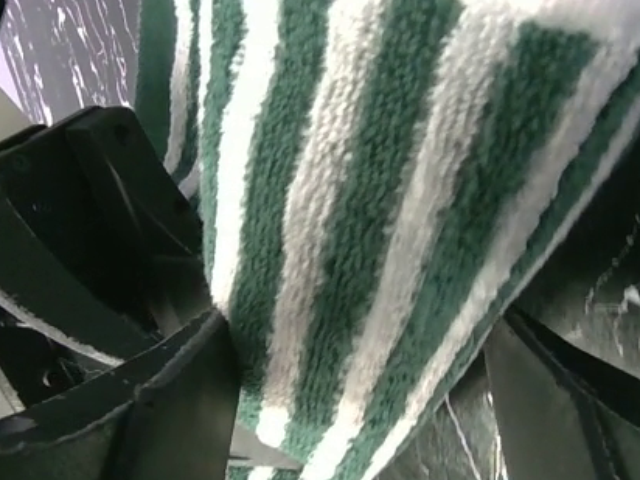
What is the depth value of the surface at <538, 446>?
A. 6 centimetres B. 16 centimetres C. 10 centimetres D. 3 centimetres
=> C.
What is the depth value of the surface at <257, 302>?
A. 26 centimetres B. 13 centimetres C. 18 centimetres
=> B.
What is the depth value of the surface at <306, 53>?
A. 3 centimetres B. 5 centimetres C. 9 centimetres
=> C.
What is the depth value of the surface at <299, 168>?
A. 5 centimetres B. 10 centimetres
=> B.
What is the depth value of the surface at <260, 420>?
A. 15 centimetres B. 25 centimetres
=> A.
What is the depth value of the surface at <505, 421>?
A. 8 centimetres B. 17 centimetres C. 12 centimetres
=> C.
